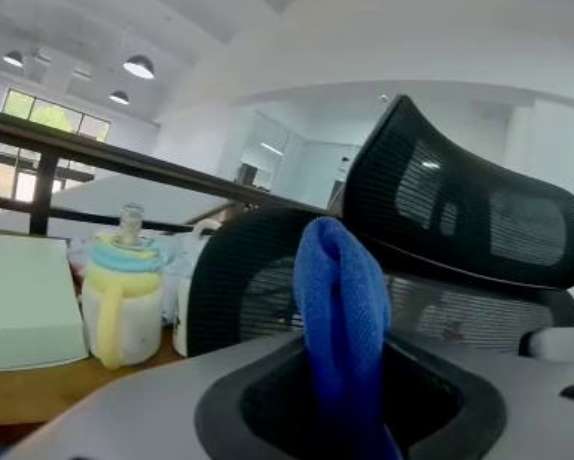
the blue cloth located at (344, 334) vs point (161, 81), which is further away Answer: point (161, 81)
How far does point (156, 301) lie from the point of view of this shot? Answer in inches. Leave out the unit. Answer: 12.3
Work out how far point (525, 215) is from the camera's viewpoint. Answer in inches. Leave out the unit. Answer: 6.9
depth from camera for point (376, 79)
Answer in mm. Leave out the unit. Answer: 1500
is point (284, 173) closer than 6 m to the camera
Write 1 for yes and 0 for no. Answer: 1
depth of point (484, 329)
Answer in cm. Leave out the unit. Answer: 18.0
